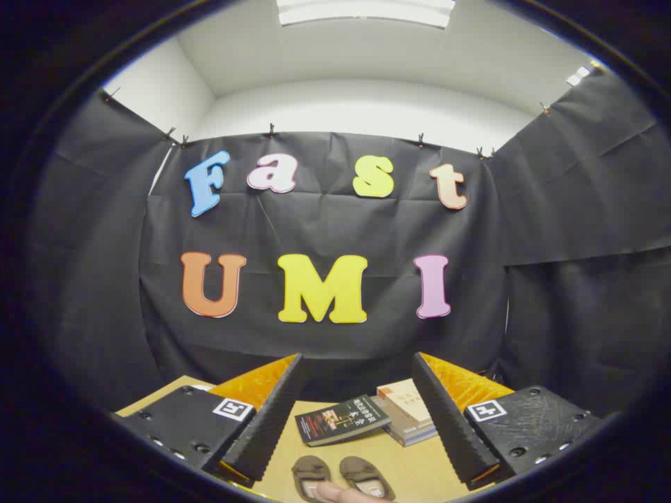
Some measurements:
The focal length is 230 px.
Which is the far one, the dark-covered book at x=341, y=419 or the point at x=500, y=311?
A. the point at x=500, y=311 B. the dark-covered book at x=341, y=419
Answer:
A
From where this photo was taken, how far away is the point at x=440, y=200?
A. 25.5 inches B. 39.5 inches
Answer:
B
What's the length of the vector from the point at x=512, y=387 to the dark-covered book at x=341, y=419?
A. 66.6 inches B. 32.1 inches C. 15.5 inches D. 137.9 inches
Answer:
B
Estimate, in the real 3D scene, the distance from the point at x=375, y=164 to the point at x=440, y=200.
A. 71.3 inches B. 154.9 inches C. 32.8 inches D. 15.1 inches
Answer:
D
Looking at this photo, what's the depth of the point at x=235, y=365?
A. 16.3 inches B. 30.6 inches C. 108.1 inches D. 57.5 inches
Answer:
B
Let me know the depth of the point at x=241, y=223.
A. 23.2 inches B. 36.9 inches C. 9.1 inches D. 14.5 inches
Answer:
B
